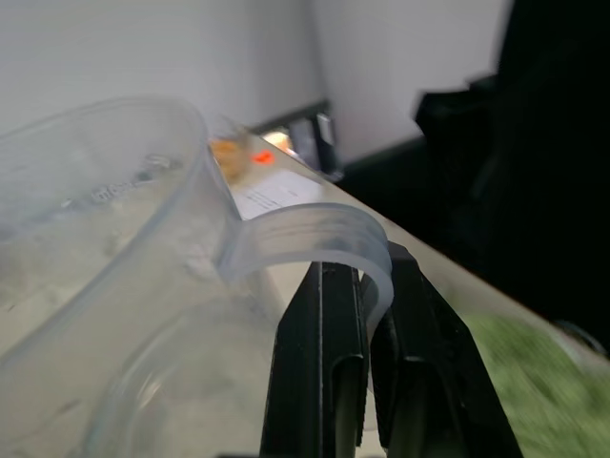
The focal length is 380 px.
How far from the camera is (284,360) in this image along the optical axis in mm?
61

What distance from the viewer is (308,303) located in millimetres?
68

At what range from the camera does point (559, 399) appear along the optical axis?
21.2 cm

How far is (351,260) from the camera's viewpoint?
0.236 ft

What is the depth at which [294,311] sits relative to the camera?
0.067 m

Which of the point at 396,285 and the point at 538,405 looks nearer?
the point at 396,285

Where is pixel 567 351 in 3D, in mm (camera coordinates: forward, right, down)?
(232, 166, 77)

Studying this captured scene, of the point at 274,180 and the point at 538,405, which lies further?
the point at 274,180

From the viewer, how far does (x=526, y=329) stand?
253 mm

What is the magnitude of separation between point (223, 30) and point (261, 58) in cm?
9.7

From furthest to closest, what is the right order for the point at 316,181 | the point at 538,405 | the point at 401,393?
the point at 316,181 > the point at 538,405 > the point at 401,393

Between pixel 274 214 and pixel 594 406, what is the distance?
0.754ft

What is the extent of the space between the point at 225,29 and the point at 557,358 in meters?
0.794

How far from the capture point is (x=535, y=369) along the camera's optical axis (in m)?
0.230

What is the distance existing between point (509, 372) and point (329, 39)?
2.627ft

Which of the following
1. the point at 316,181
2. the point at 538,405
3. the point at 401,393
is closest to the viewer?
the point at 401,393

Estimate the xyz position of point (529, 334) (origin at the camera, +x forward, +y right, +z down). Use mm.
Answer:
(249, 153, 71)

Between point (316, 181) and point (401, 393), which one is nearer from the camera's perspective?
point (401, 393)

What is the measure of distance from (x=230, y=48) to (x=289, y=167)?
374 millimetres

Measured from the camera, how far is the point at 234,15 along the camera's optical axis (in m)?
0.768

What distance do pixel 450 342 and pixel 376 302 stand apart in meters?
0.014

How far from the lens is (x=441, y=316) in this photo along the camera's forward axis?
2.64 inches

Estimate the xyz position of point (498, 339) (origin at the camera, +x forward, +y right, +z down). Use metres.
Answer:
(0.254, 0.134, 0.076)
